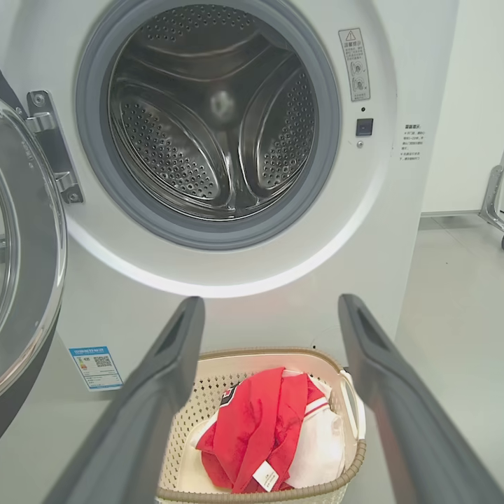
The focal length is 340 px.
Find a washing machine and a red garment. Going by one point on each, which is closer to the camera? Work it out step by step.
Washing machine: at (183, 138), depth ~ 71.0 cm
Red garment: at (251, 438), depth ~ 42.8 cm
Comparison: 42.8 < 71.0
Closer to the camera: red garment
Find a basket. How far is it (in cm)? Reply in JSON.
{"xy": [223, 366], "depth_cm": 51.7}
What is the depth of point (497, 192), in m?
1.089
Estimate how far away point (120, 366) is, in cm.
57.0
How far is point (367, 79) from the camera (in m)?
0.394
